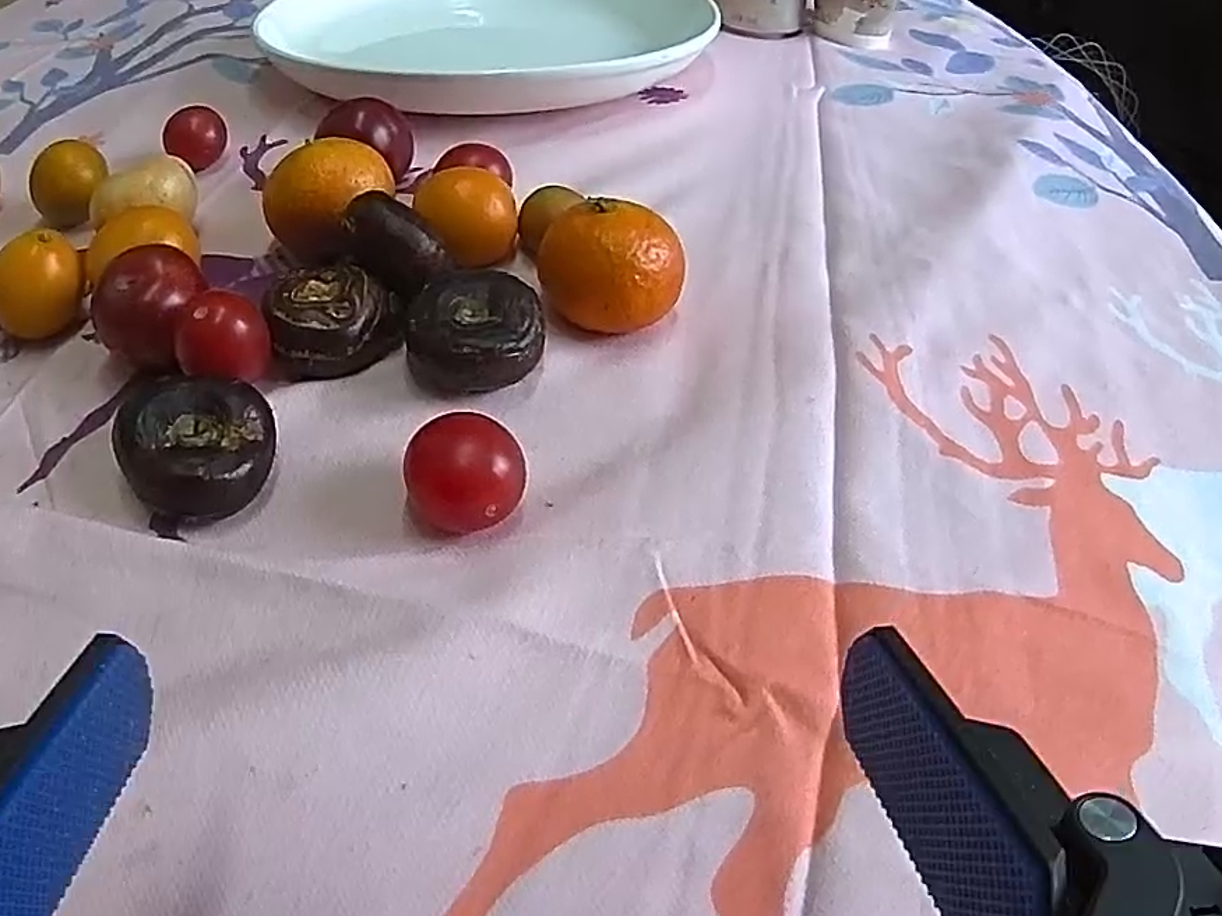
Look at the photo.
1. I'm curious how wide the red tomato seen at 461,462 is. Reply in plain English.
The physical width of the red tomato seen at 461,462 comes out to 2.9 centimetres.
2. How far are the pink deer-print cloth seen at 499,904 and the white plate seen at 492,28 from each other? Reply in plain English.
From the pink deer-print cloth seen at 499,904 to the white plate seen at 492,28 it is 46.8 centimetres.
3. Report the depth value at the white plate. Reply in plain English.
The white plate lies at roughly 48.5 centimetres from the camera.
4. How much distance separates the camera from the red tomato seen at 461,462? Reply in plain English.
The red tomato seen at 461,462 is at a depth of 20.1 centimetres.
